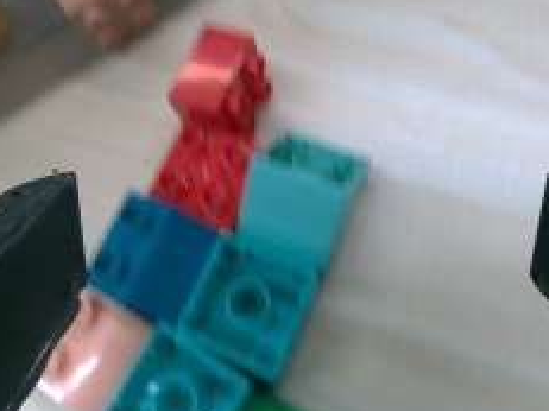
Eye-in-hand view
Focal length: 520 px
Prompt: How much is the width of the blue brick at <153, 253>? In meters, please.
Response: approximately 0.030 m

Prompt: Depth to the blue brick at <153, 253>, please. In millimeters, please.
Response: approximately 154 mm

